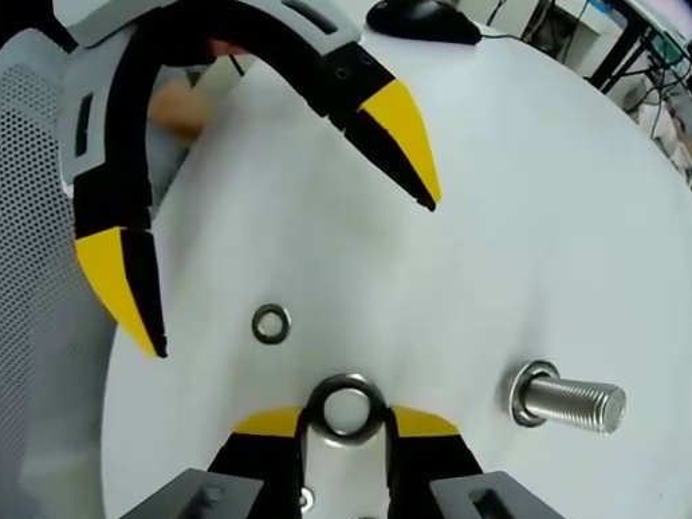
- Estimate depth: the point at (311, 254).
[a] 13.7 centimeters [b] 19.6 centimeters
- a
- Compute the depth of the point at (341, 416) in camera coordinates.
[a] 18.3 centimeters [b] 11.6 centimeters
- b
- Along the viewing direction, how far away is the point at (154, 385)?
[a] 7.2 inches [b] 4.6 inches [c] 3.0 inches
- b
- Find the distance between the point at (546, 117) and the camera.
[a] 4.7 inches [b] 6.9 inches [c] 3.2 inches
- b
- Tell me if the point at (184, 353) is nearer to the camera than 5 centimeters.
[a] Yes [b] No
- b
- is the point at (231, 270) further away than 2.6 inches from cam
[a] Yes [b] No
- a
